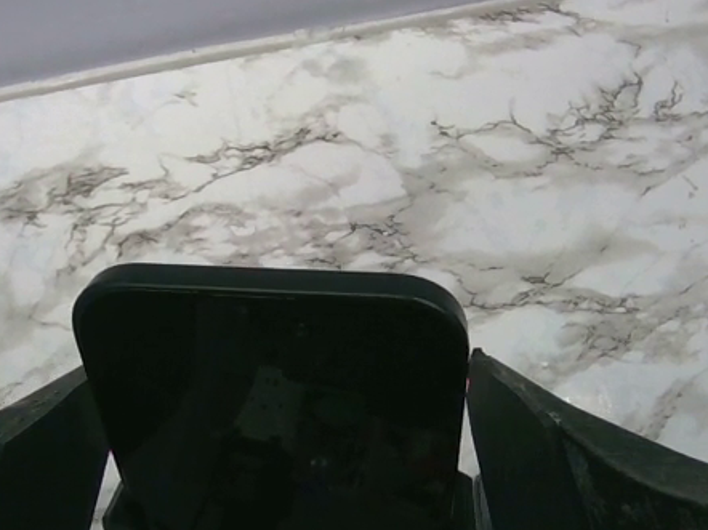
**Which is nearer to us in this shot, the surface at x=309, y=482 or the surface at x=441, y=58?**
surface at x=309, y=482

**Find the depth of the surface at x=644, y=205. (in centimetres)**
41.3

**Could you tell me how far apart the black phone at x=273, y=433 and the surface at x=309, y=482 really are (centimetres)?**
1.5

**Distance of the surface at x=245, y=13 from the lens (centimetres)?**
43.3

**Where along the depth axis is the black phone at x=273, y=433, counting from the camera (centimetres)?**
12.4

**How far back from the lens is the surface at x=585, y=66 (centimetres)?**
44.8

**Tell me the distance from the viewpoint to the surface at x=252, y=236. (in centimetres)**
39.5

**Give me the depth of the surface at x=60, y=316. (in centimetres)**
37.2

